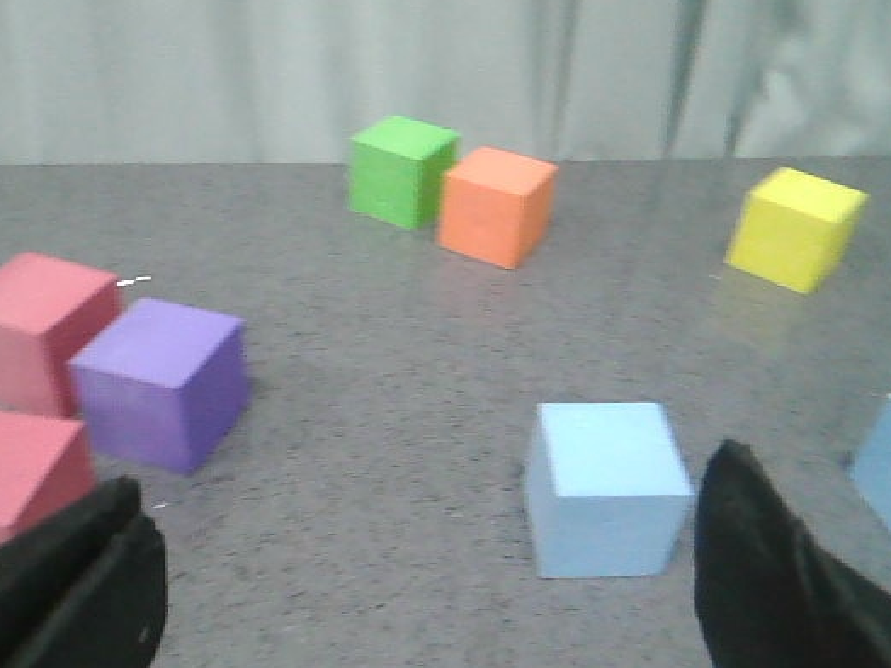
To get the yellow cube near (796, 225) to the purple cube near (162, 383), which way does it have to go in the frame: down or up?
down

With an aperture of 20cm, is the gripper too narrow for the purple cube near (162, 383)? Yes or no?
No.

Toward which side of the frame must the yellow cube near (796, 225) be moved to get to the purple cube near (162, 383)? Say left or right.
left

